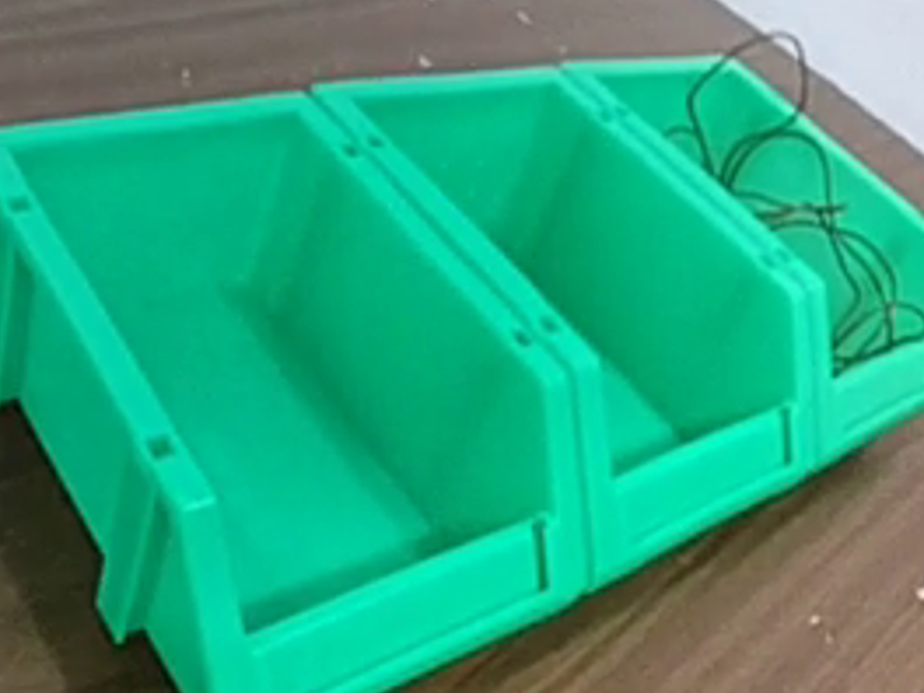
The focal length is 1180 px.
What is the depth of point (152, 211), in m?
0.373
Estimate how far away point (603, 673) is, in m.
0.340
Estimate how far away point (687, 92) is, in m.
0.504
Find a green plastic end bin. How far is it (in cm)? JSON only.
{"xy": [302, 432], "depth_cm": 38.0}
